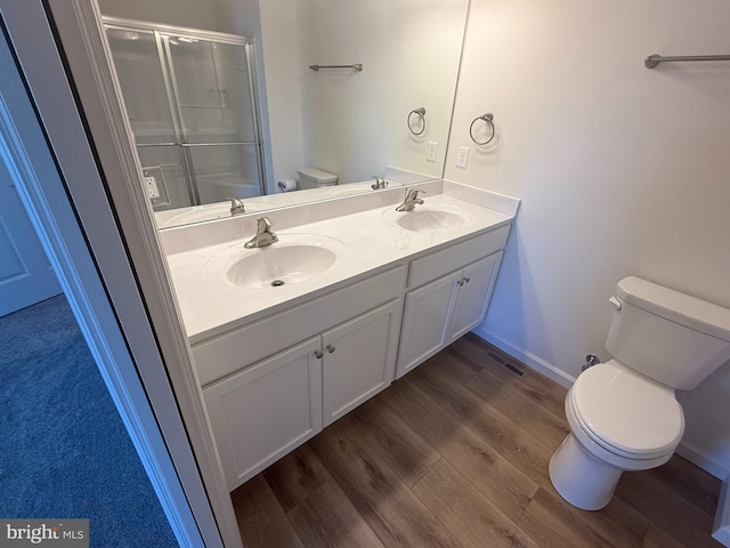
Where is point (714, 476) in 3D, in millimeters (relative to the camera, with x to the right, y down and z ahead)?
(1521, 881, 1408)

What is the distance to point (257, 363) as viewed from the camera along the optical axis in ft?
3.24

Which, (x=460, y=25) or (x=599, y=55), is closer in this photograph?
(x=599, y=55)

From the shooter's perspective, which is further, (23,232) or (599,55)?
(23,232)

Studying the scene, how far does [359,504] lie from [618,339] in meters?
1.28

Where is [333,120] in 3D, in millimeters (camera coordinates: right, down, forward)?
(-148, -726, 1532)

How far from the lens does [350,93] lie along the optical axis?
5.14 ft

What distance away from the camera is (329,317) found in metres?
1.12

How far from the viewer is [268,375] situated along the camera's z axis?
1.04 metres

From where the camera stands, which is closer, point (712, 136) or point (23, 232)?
point (712, 136)

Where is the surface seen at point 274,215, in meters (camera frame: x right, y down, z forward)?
(-0.40, -0.26, 1.41)

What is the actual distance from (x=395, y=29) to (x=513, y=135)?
0.80m

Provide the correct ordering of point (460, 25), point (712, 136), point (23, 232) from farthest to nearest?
point (23, 232) > point (460, 25) > point (712, 136)

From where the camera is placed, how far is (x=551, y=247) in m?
1.67

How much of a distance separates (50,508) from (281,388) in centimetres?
99

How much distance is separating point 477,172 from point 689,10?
0.94m

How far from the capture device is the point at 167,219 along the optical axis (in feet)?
3.88

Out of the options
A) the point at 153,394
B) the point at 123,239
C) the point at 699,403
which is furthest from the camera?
the point at 699,403

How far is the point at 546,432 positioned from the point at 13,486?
225 centimetres

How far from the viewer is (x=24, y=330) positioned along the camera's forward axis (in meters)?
1.99

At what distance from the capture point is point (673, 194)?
1.26m

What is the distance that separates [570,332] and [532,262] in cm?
42

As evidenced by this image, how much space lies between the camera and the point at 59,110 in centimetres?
36
